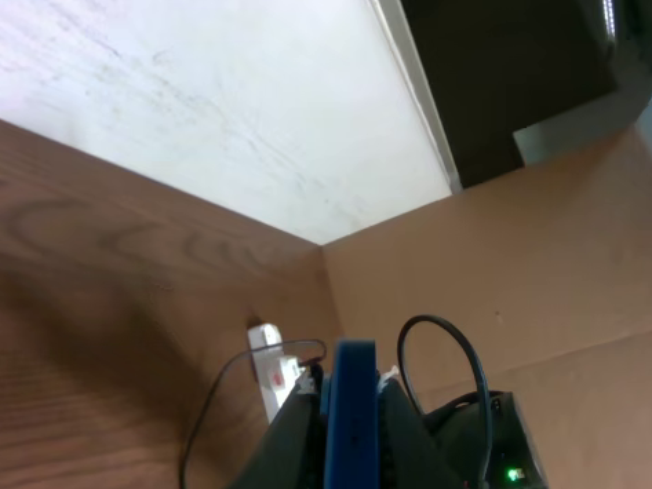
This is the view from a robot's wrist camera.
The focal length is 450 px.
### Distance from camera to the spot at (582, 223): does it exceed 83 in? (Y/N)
N

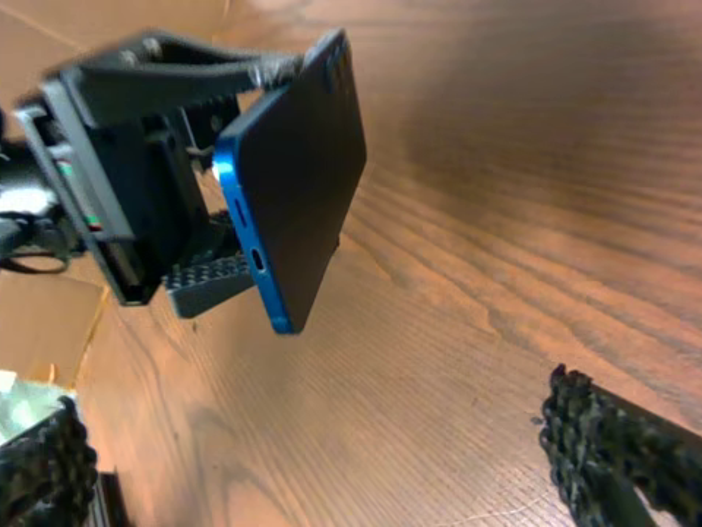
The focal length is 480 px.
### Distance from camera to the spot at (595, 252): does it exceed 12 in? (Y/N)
N

